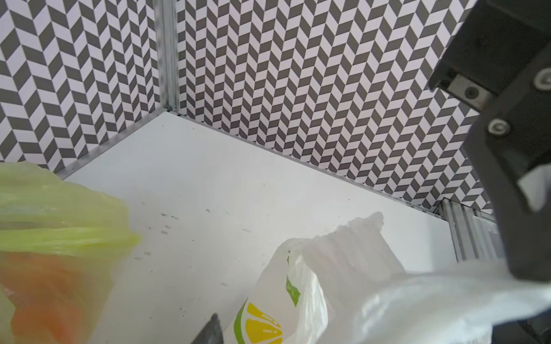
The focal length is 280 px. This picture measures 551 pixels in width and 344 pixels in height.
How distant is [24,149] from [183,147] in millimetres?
255

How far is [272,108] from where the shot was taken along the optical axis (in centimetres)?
64.1

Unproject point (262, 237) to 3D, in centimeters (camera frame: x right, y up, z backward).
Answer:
(-2.0, -10.5, -47.8)

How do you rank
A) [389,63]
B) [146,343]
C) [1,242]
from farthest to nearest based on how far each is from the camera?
[389,63]
[146,343]
[1,242]

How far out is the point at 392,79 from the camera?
0.526 m

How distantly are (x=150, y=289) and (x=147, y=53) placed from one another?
1.466ft

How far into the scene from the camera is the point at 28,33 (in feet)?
1.239

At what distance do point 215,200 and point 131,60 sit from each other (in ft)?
1.024

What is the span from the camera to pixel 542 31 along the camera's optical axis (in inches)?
3.49

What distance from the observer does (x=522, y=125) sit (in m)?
0.090

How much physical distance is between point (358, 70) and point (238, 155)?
0.300m

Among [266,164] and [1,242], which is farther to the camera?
[266,164]

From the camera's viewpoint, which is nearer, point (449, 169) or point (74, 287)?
point (74, 287)

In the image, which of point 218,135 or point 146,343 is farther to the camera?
point 218,135

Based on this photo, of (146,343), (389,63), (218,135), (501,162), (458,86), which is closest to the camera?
(501,162)

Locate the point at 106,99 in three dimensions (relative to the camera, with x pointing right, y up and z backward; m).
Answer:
(-0.314, 0.126, -0.532)

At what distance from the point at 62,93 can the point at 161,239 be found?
26.5 cm

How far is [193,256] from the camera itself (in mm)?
427

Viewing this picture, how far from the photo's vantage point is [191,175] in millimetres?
552

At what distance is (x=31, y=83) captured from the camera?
40.1 centimetres

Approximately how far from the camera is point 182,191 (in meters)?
0.518

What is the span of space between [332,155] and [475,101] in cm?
53.9

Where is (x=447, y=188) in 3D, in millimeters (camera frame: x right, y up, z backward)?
(382, -32, -612)
